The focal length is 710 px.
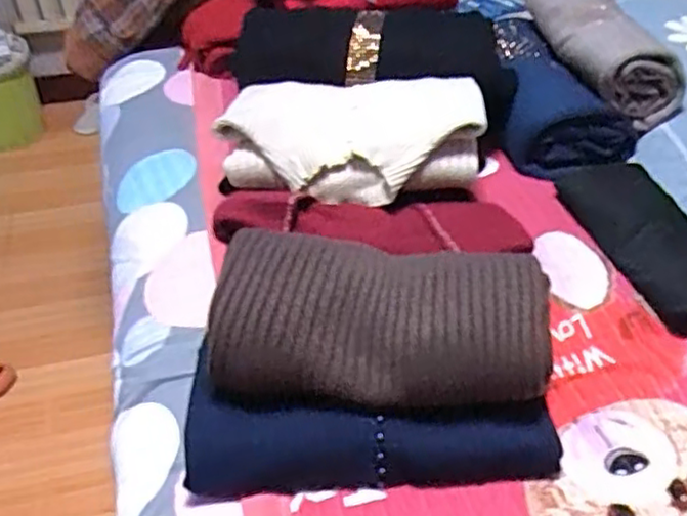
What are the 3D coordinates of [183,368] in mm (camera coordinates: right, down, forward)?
(-139, 96, 631)

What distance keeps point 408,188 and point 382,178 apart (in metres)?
0.026

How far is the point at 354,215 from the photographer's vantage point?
2.195 feet

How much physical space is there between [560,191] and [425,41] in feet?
0.752

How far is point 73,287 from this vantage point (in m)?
1.756

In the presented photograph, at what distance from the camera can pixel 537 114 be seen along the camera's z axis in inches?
30.90

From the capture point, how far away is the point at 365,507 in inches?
20.95

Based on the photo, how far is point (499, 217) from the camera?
64.0 cm

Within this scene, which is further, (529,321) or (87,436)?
(87,436)

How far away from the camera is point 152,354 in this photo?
65.8 cm

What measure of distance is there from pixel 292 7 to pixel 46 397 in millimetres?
1008

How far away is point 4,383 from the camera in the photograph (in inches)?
58.65

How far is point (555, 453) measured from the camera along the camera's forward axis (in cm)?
53.2

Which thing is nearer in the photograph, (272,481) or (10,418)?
(272,481)

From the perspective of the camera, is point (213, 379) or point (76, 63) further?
point (76, 63)

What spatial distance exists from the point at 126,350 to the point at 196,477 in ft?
0.579

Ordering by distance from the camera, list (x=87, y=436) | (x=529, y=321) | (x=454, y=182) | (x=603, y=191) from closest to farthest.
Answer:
(x=529, y=321) < (x=454, y=182) < (x=603, y=191) < (x=87, y=436)

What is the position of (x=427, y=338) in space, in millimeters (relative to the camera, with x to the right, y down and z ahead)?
(62, 59, 523)

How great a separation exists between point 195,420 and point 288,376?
8.4 centimetres

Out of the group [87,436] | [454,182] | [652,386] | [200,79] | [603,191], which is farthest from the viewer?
[87,436]

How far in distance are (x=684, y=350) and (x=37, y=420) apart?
4.137 feet

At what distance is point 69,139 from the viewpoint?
84.16 inches

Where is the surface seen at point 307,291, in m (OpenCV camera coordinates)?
(-0.027, 0.025, 0.533)
